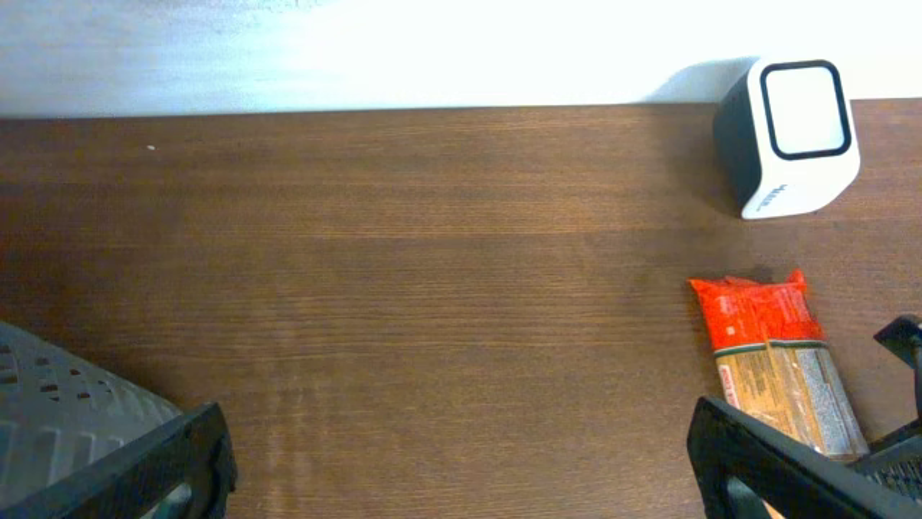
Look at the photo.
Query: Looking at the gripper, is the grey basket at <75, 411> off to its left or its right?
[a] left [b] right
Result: [a] left
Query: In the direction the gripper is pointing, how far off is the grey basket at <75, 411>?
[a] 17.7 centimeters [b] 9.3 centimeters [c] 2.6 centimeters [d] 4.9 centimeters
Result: [b] 9.3 centimeters
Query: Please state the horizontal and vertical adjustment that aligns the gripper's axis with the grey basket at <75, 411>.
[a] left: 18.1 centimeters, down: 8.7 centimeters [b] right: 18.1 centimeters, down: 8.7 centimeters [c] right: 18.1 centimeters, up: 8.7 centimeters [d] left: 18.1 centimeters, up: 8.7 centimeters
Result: [a] left: 18.1 centimeters, down: 8.7 centimeters
